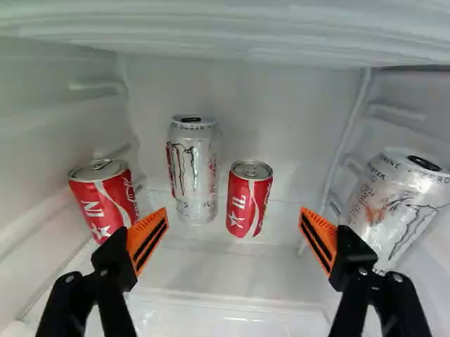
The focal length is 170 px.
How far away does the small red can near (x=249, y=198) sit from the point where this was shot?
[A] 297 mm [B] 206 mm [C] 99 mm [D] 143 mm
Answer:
B
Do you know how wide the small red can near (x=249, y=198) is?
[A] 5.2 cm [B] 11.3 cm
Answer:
A
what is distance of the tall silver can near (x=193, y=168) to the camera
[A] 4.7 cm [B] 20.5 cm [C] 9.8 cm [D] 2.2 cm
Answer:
B
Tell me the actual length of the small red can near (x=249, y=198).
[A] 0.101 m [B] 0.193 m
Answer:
A
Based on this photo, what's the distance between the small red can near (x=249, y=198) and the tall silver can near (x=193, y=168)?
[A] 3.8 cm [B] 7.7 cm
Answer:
B
